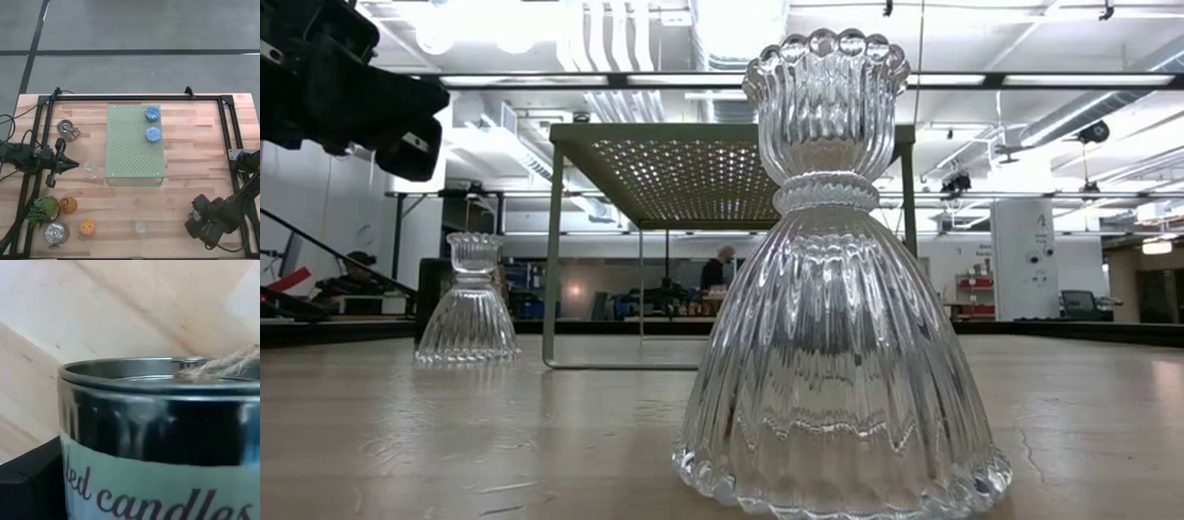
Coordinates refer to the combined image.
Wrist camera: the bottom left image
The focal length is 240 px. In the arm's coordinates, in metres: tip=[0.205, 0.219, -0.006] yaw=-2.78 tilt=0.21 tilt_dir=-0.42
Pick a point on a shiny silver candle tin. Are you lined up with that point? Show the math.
Shiny silver candle tin: at (195, 440)
Spot straight below the gripper: (187, 430)
Offset right in the picture ~ 0.005 m
Offset up in the picture ~ 0.021 m, ignoring height (the point only appears below the landing spot because of the viewpoint)
Picture right, in the arm's axes = (cos(yaw), sin(yaw)) = (cos(-2.78), sin(-2.78)) = (-0.935, -0.354)
Picture up, in the arm's axes = (-sin(yaw), cos(yaw)) = (0.354, -0.935)
Move = offset right * picture right + offset up * picture up = 0.005 * (-0.935, -0.354) + 0.021 * (0.354, -0.935) = (0.003, -0.021) m
Goal = tip + move = (0.205, 0.219) + (0.003, -0.021) = (0.208, 0.198) m
Distance to move = sqrt(0.003**2 + (-0.021)**2) = 0.021 m
Lined up (within 0.02 m)? 0.021 >= 0.02, so no
